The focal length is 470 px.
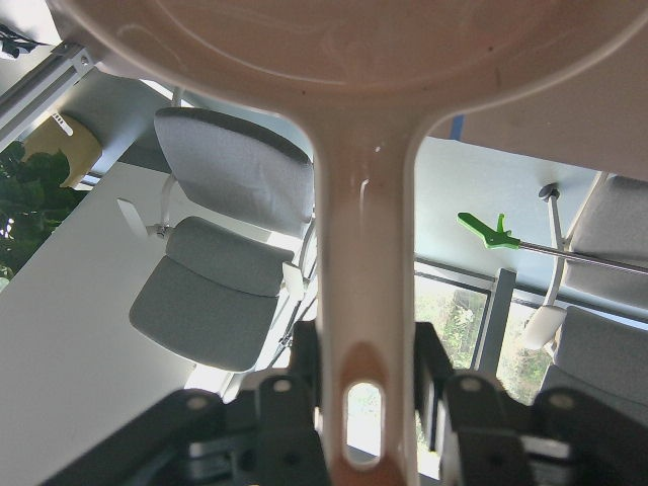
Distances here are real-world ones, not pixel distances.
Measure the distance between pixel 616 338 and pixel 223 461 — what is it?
148.8cm

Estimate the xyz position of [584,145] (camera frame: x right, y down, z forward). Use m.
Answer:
(0.289, -0.109, 0.526)

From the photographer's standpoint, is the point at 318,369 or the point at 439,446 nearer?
the point at 439,446

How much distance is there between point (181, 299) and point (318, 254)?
151.8 centimetres

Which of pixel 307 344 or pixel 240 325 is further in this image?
pixel 240 325

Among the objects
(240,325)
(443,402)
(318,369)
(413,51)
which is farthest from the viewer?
(240,325)

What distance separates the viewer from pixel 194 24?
0.525 ft

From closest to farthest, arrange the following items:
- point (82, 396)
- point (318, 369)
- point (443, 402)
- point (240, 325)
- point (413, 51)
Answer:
1. point (443, 402)
2. point (318, 369)
3. point (413, 51)
4. point (240, 325)
5. point (82, 396)

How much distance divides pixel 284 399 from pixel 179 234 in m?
1.585

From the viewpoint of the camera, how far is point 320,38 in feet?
0.527

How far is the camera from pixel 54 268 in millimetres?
2098

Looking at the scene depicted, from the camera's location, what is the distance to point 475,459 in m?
0.081

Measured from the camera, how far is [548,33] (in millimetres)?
150

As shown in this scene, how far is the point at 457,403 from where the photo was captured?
0.100 meters

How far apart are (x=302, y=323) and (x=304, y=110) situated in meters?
0.065

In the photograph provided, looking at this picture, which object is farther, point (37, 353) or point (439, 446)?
point (37, 353)

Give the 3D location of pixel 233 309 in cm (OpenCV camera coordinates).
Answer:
(-31.2, 22.1, 153.8)

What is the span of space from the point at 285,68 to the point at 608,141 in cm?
47.8

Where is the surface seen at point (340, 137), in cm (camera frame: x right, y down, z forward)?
(0.4, -3.1, 13.9)

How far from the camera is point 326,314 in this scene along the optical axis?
138 mm

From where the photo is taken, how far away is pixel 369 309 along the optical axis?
0.137 metres

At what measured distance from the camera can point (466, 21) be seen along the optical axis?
0.158 m

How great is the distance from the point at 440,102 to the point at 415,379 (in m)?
0.084
